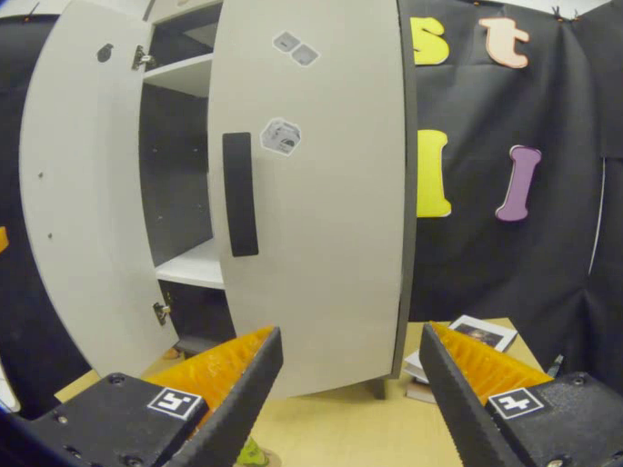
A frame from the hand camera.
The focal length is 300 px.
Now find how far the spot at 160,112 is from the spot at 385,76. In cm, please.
The straight-line distance between the spot at 385,76 and the spot at 160,112 is 48.1 centimetres.

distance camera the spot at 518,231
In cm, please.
The camera sees the spot at 518,231 at a depth of 84.4 centimetres.

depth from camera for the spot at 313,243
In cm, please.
The image puts the spot at 313,243 at a depth of 35.7 centimetres.

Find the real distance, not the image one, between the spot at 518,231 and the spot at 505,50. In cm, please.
Going straight from the spot at 518,231 to the spot at 505,50 covers 75.7 centimetres.

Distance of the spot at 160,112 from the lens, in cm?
Looking through the camera, the spot at 160,112 is about 52.5 centimetres away.

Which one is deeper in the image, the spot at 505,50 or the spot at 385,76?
In terms of distance to the camera, between the spot at 385,76 and the spot at 505,50 the larger belongs to the spot at 505,50.

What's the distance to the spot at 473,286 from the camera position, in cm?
The camera sees the spot at 473,286 at a depth of 96.0 centimetres.

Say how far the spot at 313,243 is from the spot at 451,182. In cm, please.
The real-world distance between the spot at 313,243 and the spot at 451,182 is approximately 71.4 centimetres.

